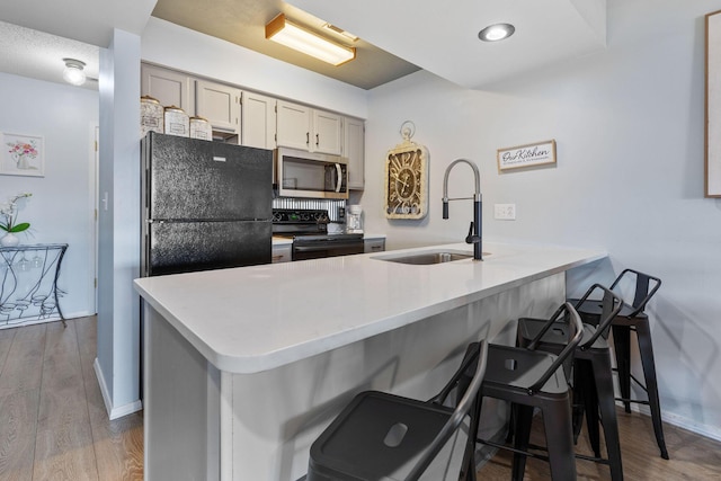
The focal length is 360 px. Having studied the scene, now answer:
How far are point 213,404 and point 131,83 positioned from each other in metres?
1.97

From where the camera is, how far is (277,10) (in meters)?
2.30

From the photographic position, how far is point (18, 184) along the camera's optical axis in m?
3.41

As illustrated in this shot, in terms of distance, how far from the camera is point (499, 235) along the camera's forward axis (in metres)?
2.72

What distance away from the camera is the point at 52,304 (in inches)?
143

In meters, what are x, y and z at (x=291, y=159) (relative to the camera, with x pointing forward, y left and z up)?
(3.15, 0.60, 0.71)

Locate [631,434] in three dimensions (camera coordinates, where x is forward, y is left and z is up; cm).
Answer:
(186, -140, -100)

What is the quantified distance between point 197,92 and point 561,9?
237 centimetres

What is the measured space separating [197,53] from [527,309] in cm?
280

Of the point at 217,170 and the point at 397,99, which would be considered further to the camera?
the point at 397,99

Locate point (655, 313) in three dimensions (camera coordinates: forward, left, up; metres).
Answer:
(2.02, -1.64, -0.41)

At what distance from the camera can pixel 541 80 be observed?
8.00 feet

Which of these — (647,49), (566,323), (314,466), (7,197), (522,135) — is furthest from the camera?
(7,197)

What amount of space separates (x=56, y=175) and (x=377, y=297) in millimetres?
4133

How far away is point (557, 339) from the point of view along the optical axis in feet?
4.91

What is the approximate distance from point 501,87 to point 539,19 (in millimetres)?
831

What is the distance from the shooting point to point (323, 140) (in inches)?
135

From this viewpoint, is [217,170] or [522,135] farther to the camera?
[522,135]

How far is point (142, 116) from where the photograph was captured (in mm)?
2252

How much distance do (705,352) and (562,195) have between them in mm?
1108

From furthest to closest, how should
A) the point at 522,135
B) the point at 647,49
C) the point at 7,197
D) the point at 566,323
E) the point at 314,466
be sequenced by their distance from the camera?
the point at 7,197 → the point at 522,135 → the point at 647,49 → the point at 566,323 → the point at 314,466

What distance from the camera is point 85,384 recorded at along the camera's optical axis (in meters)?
2.33

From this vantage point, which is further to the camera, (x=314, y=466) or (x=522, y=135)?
(x=522, y=135)
